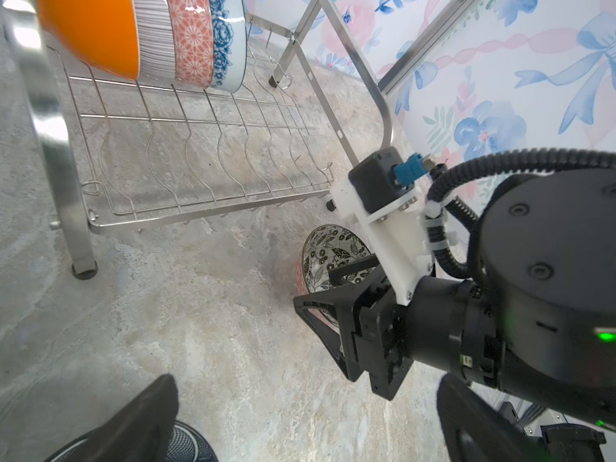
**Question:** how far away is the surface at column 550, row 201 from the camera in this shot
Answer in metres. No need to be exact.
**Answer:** Around 0.10 metres

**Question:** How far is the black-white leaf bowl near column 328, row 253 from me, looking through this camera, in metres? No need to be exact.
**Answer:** Around 0.35 metres

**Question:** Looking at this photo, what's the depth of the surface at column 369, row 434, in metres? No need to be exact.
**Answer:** Around 0.31 metres

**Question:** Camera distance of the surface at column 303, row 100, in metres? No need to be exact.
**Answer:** Around 0.51 metres

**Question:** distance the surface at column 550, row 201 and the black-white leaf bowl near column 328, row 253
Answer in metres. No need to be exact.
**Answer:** Around 0.26 metres

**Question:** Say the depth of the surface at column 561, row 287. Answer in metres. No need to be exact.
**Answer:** Around 0.09 metres

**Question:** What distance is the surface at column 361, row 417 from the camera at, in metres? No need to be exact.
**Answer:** Around 0.31 metres

